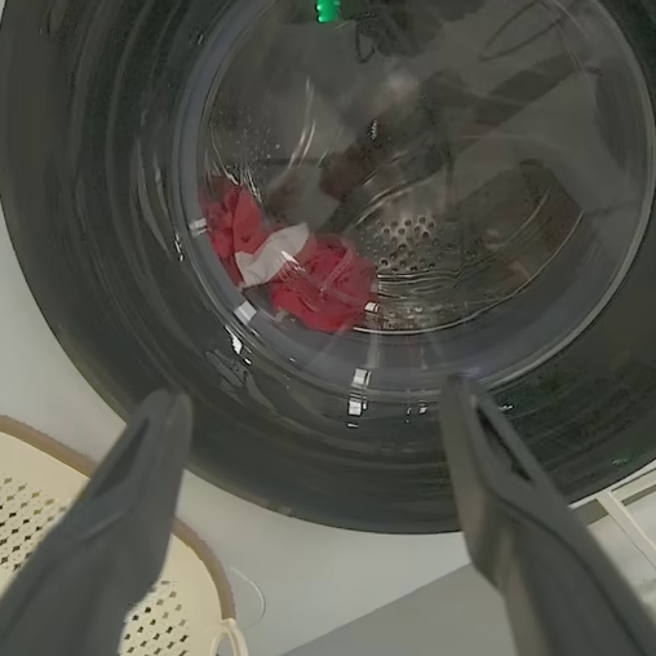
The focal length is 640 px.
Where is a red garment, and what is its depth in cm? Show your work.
Pixel: (324, 287)
Edge pixels: (299, 320), (358, 254)
Apparent span = sqrt((358 - 299)**2 + (320 - 254)**2) = 89 px
True span ~ 6.8 cm
Distance from the camera = focal length * true span / apparent span = 640 * 6.8 / 89 = 48.9 cm
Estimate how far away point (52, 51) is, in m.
0.336
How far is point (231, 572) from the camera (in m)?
0.546
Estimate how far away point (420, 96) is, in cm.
41.0
